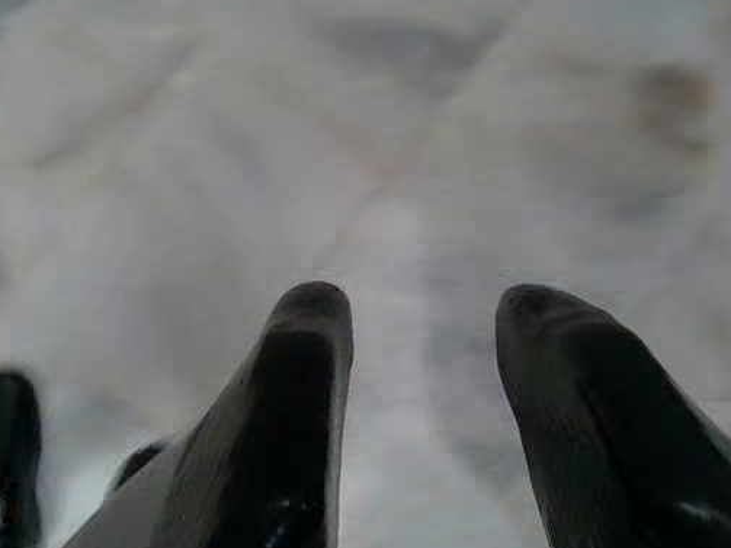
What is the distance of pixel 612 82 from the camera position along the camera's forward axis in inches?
30.69

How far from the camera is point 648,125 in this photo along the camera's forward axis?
2.545ft

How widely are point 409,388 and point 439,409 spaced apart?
0.038 m

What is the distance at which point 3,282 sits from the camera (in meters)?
0.627

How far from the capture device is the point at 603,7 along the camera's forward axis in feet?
2.600

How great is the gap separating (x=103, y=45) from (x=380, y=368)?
527 mm

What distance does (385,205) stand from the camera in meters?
0.666

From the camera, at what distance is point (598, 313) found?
8.2 centimetres

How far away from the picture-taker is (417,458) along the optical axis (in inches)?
24.39

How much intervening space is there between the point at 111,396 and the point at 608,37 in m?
0.760

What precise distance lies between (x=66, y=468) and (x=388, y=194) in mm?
453

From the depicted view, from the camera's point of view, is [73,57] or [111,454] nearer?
[111,454]

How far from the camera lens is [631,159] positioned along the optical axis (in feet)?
2.517

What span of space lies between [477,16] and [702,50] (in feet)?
0.995

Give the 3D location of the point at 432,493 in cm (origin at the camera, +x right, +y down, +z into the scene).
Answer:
(6.8, 22.5, 61.1)

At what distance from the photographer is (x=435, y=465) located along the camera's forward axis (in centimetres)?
61.9

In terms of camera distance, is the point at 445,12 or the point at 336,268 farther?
the point at 445,12

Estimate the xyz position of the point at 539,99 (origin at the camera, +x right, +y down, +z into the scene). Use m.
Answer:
(0.224, -0.225, 0.763)

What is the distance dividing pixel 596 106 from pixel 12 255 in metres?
0.734

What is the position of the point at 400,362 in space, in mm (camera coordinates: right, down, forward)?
(36, 94, 632)
